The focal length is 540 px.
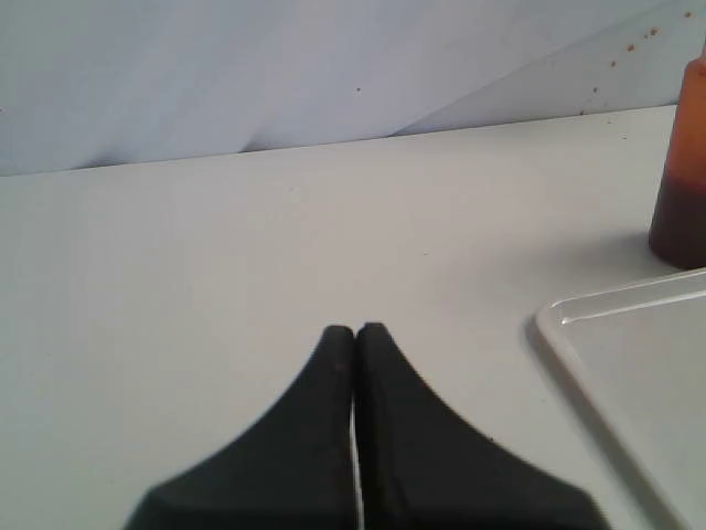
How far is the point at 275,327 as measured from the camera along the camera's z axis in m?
0.411

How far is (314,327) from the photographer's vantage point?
0.407 metres

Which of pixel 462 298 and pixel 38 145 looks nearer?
pixel 462 298

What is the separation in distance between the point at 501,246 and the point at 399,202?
0.413 ft

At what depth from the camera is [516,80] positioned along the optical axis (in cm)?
68.1

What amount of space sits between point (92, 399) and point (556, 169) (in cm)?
48.9

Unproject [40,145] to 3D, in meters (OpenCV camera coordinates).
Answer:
(-0.390, -0.120, 0.688)

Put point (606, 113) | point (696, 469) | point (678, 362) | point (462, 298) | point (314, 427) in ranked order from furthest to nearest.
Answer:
point (606, 113)
point (462, 298)
point (678, 362)
point (696, 469)
point (314, 427)

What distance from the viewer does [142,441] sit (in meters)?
0.335

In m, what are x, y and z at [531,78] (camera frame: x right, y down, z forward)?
(0.225, -0.202, 0.682)

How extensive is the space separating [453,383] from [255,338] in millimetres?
149

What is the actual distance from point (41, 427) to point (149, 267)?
178mm

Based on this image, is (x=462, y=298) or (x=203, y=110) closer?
(x=462, y=298)

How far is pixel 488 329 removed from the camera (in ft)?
1.268

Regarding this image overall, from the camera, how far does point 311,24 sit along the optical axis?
0.628m

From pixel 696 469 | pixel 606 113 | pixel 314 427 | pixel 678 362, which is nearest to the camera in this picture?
pixel 314 427

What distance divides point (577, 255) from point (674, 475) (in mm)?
204

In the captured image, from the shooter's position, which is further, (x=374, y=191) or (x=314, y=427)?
(x=374, y=191)

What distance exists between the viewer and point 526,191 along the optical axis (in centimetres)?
55.5

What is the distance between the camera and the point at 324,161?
26.35 inches

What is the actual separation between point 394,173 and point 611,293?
29.0cm

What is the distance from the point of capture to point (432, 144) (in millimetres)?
683

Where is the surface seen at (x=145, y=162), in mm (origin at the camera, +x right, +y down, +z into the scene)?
(-271, -103, 719)
